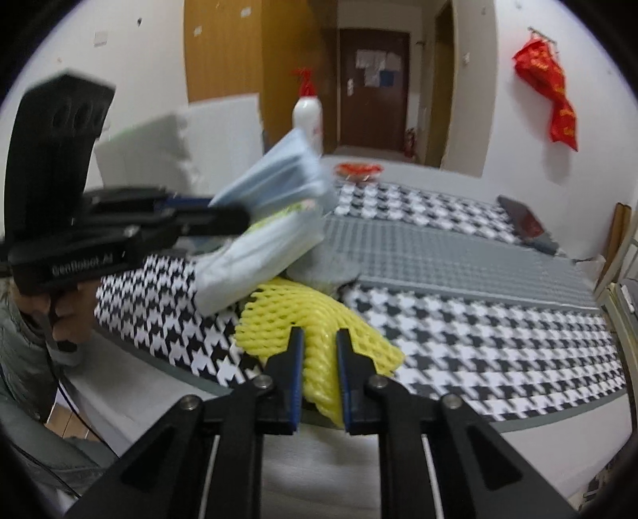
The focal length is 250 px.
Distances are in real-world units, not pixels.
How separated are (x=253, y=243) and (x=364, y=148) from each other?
3831mm

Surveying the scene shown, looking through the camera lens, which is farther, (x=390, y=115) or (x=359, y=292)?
(x=390, y=115)

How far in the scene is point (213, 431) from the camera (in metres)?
0.061

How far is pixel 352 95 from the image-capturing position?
2.930 metres

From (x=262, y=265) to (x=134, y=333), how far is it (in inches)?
5.70

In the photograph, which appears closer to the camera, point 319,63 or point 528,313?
point 528,313

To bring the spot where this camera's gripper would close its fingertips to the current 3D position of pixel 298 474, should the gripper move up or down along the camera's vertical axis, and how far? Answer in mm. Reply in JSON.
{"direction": "down", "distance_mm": 78}

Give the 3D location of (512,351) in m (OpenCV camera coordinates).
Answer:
(0.163, 0.067, 0.150)

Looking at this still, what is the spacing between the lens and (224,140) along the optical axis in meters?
0.227

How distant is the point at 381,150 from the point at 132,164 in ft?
12.499

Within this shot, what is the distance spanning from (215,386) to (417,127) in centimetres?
378.1

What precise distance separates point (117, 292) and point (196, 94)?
164.2cm

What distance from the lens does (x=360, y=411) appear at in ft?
0.224

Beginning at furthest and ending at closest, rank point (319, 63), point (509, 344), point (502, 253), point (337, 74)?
point (337, 74)
point (319, 63)
point (502, 253)
point (509, 344)

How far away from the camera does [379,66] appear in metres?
2.525

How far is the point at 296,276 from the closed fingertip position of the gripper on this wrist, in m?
0.059

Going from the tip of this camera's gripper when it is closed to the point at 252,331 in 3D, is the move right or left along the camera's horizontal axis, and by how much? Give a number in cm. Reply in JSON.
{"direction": "left", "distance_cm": 4.4}

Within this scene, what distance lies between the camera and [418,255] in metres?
0.245

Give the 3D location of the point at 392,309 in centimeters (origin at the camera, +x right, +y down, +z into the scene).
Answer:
(6.0, 3.1, 19.4)

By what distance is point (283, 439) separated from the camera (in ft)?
0.393

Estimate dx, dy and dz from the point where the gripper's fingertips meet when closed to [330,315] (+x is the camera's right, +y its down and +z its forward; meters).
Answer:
(0.005, -0.013, 0.003)

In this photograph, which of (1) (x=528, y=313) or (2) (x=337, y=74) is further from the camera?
(2) (x=337, y=74)

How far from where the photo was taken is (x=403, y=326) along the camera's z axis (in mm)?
180

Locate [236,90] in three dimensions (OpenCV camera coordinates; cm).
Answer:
(-51.0, -110.6, 112.4)

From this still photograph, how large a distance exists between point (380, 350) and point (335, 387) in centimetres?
3.6

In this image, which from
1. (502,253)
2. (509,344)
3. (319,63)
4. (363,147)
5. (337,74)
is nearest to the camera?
(509,344)

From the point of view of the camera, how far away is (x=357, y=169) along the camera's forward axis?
0.390 meters
